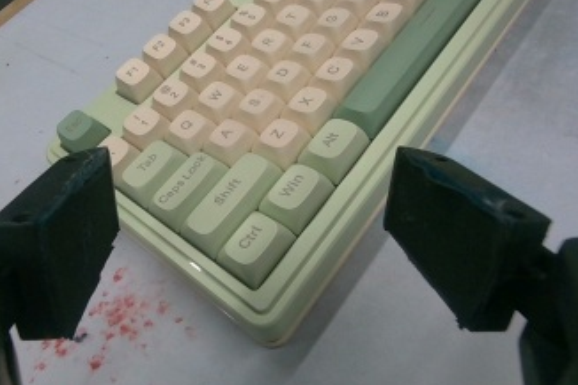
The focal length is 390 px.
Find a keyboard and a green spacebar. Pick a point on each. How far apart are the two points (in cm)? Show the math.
Keyboard: at (254, 117), depth ≈ 15.4 cm
Green spacebar: at (376, 94), depth ≈ 14.5 cm
Difference across the image ≈ 4.6 cm
Depth difference = 15.4 − 14.5 = 0.9 cm
Distance = √(difference across the image² + depth difference²) = √(4.6² + 0.9²) = 4.7 cm
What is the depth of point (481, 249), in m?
0.075
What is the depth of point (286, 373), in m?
0.128
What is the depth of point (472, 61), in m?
0.157
